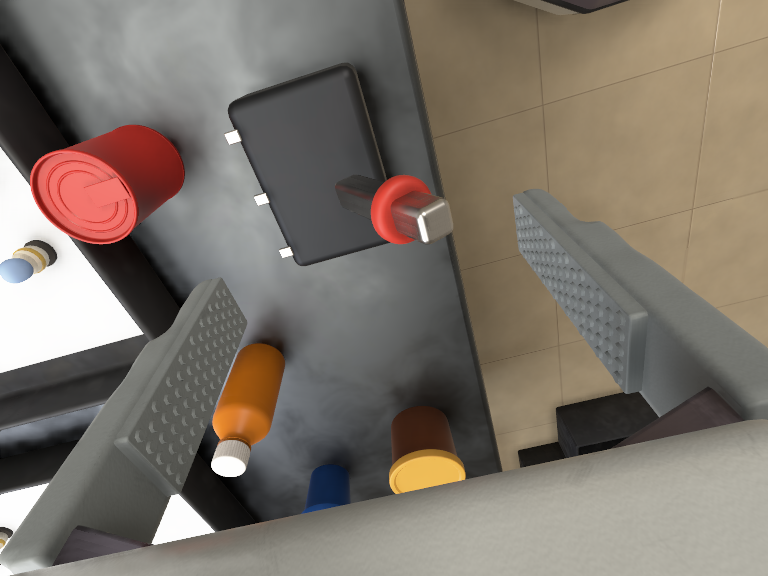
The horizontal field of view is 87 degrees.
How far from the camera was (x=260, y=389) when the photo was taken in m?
0.377

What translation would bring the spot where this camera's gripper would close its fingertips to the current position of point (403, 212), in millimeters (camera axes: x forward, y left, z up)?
(37, -14, 25)

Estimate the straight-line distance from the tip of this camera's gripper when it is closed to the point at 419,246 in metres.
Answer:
0.238

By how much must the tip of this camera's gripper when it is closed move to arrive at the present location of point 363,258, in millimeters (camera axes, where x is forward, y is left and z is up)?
(237, 14, 19)

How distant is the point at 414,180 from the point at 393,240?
3.0 centimetres

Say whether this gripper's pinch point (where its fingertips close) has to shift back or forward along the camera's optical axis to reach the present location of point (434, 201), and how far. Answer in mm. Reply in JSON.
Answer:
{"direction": "forward", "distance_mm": 31}

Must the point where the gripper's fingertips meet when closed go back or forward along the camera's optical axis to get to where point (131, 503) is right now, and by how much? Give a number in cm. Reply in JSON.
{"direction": "back", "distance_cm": 5.8}

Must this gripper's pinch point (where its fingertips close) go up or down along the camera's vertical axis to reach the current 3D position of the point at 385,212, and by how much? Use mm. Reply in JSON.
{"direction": "up", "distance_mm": 27}

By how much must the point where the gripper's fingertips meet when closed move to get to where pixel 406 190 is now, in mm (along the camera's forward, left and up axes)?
(47, -16, 38)

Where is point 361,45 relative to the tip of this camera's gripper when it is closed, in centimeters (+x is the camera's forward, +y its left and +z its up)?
(14.6, 1.1, 16.6)

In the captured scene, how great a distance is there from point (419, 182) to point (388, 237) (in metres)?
0.030

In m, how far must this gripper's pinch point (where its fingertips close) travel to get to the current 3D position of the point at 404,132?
0.214

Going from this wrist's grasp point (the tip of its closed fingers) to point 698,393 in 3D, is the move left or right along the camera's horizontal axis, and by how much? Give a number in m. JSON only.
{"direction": "right", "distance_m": 0.054}

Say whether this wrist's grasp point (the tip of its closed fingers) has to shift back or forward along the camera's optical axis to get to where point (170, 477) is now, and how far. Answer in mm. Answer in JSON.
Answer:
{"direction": "back", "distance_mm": 50}

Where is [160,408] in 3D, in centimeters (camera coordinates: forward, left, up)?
(9.8, 5.4, -2.9)

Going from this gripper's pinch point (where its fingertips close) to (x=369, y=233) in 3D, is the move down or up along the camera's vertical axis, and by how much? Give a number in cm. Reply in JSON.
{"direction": "up", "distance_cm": 3.4}

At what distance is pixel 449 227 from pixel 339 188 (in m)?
0.087

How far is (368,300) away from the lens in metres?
0.408

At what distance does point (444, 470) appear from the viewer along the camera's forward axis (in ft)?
1.445

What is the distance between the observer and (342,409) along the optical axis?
0.488 metres
